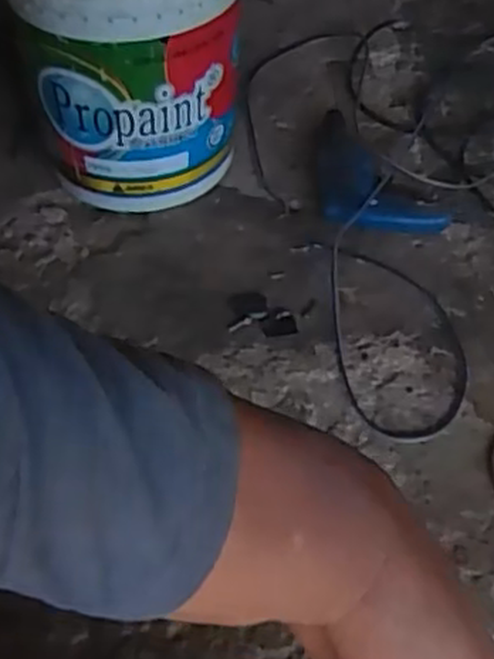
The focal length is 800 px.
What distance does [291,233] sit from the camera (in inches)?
41.32

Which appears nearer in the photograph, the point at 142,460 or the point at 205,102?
the point at 142,460

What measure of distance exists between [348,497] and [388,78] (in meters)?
1.067

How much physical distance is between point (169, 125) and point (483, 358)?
18.27 inches

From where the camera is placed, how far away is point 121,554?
270 millimetres

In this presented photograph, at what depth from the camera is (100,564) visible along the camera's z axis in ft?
0.879

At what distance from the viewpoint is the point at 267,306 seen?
37.93 inches

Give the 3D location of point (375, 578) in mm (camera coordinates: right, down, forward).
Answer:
(50, 94, 326)

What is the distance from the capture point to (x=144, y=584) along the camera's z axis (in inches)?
11.03

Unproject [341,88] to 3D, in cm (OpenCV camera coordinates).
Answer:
(15.0, -38.1, 122.7)

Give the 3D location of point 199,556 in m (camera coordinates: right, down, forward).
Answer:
(-0.016, 0.076, 0.290)

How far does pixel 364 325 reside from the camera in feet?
3.156

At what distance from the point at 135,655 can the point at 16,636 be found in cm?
11.4

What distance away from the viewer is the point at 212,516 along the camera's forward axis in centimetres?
29.2

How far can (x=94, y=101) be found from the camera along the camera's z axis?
0.914 m

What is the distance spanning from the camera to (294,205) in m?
1.090

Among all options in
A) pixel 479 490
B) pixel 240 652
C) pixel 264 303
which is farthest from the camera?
pixel 264 303

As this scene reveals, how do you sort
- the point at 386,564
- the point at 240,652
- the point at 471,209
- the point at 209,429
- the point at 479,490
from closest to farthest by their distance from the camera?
the point at 209,429 < the point at 386,564 < the point at 240,652 < the point at 479,490 < the point at 471,209

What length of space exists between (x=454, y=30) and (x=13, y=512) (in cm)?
132.9

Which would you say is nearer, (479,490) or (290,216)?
(479,490)

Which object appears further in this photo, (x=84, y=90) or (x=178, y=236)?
(x=178, y=236)

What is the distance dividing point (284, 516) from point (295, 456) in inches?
0.99

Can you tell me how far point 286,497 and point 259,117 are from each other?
960 mm
